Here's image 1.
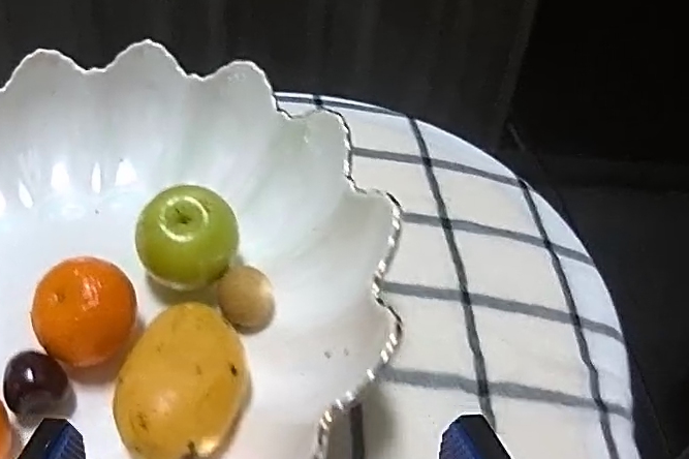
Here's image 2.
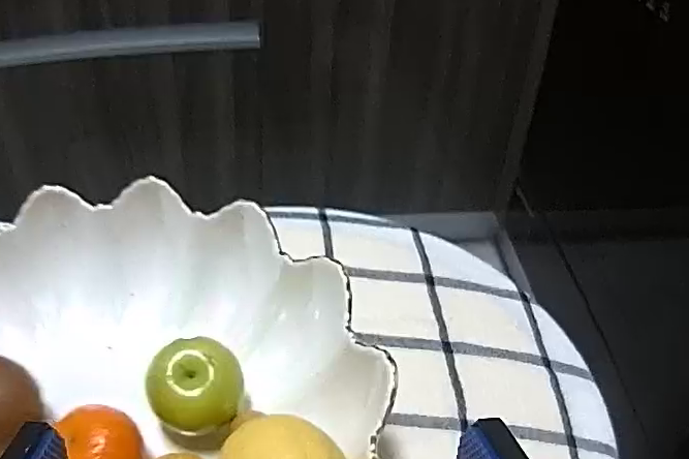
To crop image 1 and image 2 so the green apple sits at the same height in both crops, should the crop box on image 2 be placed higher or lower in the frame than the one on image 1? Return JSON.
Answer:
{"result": "lower"}
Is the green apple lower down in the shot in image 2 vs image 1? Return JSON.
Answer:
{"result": "yes"}
